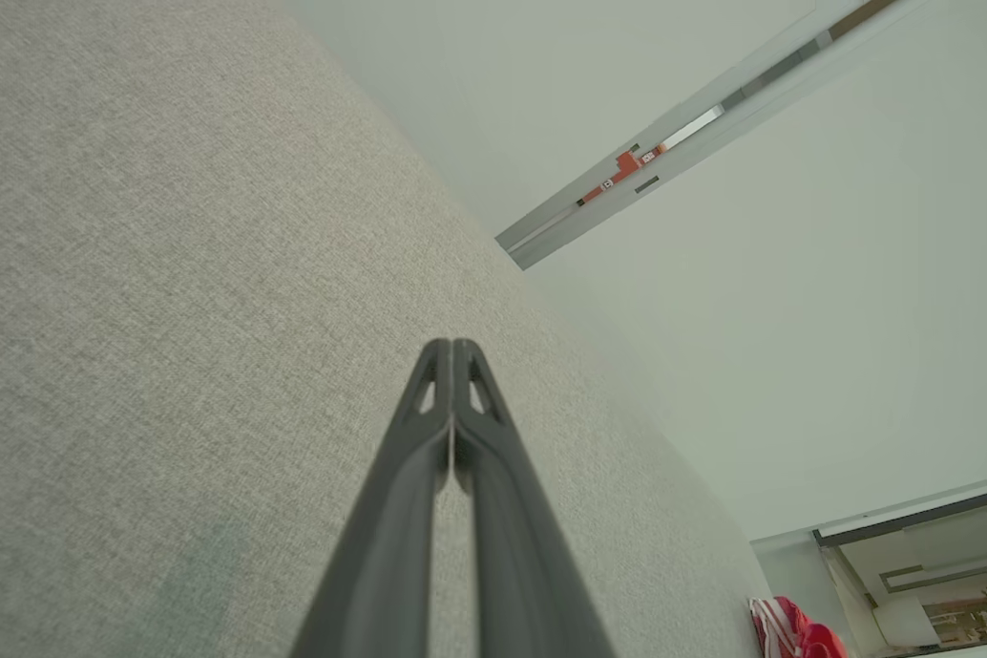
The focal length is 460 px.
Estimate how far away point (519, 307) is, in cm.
39.0
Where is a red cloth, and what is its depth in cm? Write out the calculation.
Pixel: (803, 647)
Endpoints: (763, 652), (836, 635)
Span in the image = √((836 − 763)² + (652 − 635)²) = 75 px
Actual span ≈ 6.5 cm
Distance from the camera = focal length × actual span ÷ span in the image = 460 × 6.5 ÷ 75 = 39.9 cm
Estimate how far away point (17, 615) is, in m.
0.108
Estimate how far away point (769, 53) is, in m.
0.559
